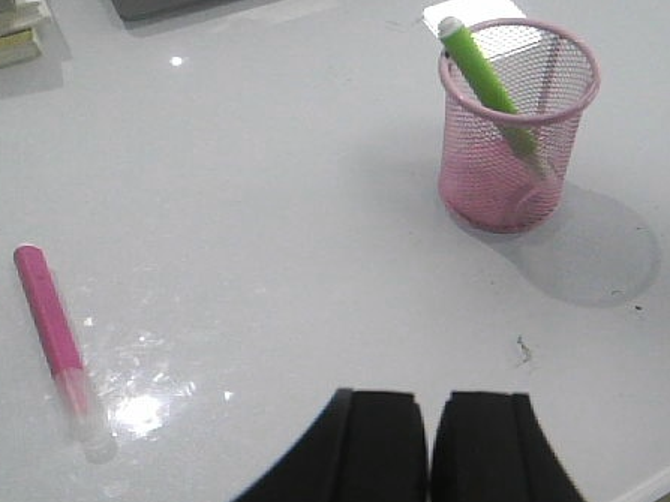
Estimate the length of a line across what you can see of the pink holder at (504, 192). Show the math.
Real size ≈ 12.4 cm
Opposite edges: (519, 20), (519, 231)
Apparent size = 231 - 20 = 211 px
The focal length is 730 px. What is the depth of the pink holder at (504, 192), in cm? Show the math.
Depth = focal length × real size / apparent size = 730 × 12.4 / 211 = 42.9 cm
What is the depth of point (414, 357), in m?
0.409
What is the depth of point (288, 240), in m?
0.456
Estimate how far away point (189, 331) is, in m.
0.415
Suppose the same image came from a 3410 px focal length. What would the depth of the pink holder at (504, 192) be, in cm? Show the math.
Depth = focal length × real size / apparent size = 3410 × 12.4 / 211 = 200.4 cm
